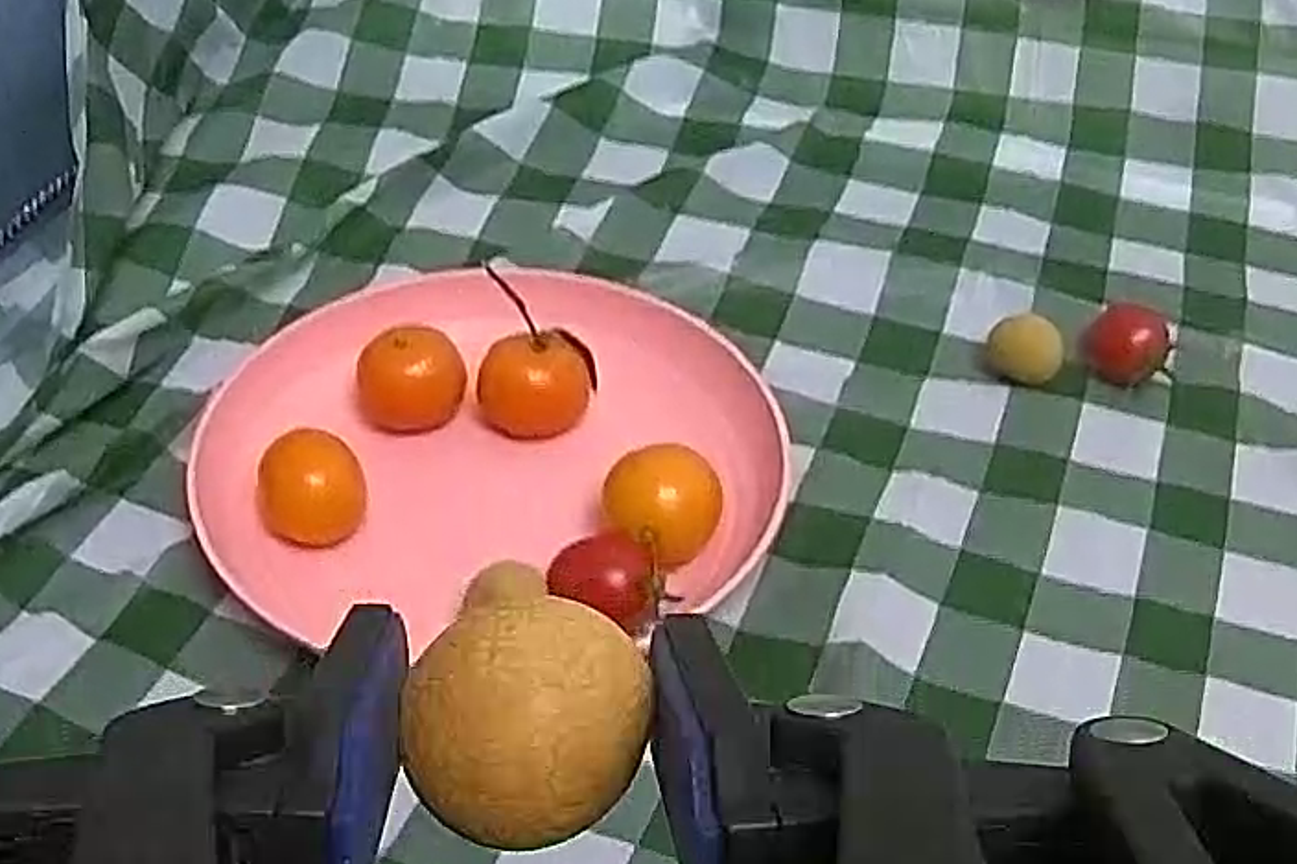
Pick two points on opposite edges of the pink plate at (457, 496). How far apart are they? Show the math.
Physical size ~ 19.9 cm
Opposite edges: (188, 497), (779, 411)
Apparent size = sqrt((779 - 188)**2 + (497 - 411)**2) = 597 px
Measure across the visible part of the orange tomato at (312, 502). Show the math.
Physical size ~ 3.9 cm
Opposite edges: (312, 428), (312, 548)
Apparent size = 548 - 428 = 120 px
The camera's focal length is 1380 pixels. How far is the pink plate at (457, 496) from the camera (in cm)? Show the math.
Depth = focal length * physical size / apparent size = 1380 * 19.9 / 597 = 46.0 cm
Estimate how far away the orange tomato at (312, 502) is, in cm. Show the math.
Depth = focal length * physical size / apparent size = 1380 * 3.9 / 120 = 44.9 cm
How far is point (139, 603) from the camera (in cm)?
42.8
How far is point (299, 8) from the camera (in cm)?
69.0
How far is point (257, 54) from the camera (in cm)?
67.4
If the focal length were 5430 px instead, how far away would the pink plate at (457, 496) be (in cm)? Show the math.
Depth = focal length * physical size / apparent size = 5430 * 19.9 / 597 = 181.0 cm
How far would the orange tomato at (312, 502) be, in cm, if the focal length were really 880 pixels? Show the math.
Depth = focal length * physical size / apparent size = 880 * 3.9 / 120 = 28.6 cm
